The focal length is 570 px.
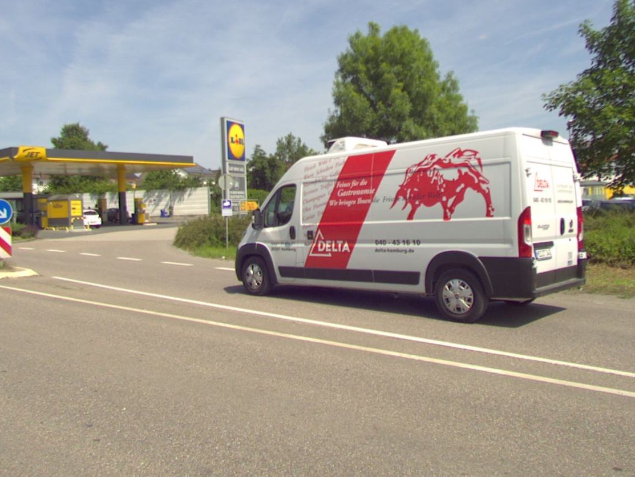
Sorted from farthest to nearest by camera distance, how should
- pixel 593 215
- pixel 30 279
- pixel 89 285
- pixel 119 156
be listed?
pixel 119 156
pixel 30 279
pixel 89 285
pixel 593 215

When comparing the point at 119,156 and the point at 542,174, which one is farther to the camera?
the point at 119,156

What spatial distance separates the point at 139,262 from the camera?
18925 mm

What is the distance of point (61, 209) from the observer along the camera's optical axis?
4118cm

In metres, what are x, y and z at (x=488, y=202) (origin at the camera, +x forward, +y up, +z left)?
(7.25, 0.45, -2.14)

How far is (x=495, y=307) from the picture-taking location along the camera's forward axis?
28.6ft

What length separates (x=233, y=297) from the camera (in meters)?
10.4

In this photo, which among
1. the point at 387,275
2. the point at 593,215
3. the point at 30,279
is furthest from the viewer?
the point at 30,279

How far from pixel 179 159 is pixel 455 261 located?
45678 mm

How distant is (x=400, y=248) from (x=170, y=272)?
8506 millimetres

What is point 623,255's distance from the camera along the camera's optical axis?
23.1 feet

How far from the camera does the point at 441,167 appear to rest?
25.3 feet

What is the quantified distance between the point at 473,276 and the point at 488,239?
0.50 m

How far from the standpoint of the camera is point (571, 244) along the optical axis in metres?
6.61

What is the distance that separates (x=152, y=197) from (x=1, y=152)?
89.0 ft

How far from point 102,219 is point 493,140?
5261cm

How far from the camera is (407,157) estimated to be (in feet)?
26.5

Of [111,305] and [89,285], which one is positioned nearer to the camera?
[111,305]

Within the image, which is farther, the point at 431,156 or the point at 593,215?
the point at 431,156

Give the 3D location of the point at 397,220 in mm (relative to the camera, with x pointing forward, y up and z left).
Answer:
(8160, 254, -1129)

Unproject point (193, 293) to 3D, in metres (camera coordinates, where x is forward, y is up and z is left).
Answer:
(10.91, -1.02, 2.39)

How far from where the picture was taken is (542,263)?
679 centimetres

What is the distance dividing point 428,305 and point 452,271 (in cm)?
153
